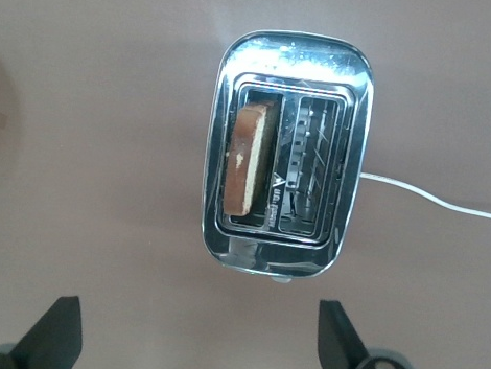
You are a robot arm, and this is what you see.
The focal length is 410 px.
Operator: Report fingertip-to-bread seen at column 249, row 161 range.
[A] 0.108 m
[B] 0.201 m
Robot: [B]
